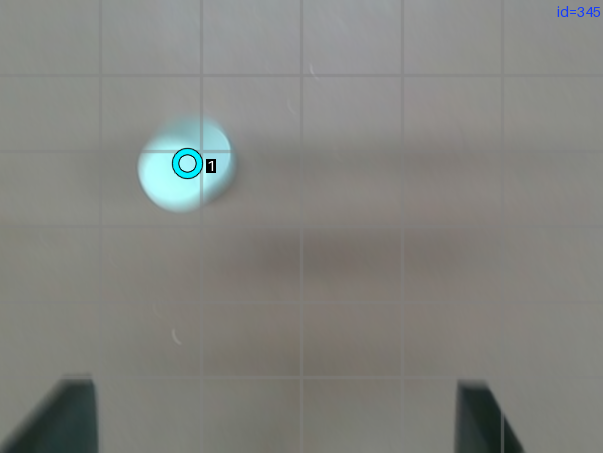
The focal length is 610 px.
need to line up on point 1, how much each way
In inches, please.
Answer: left by 3.8, up by 1.3
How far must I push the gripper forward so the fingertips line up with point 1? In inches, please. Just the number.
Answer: 13.1
